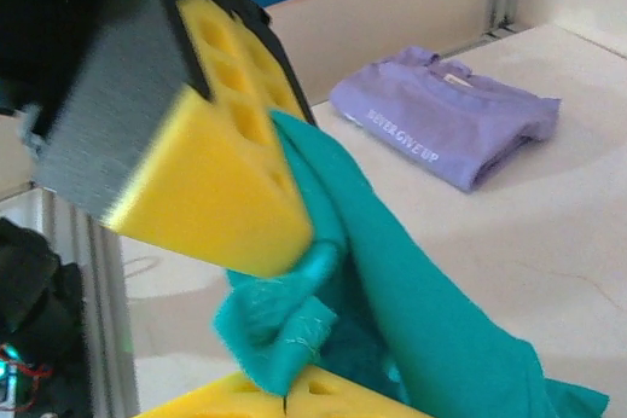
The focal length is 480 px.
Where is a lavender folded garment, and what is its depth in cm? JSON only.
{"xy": [453, 120], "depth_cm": 54.7}
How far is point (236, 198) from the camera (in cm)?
9.1
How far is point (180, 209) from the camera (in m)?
0.092
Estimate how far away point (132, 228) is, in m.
0.094
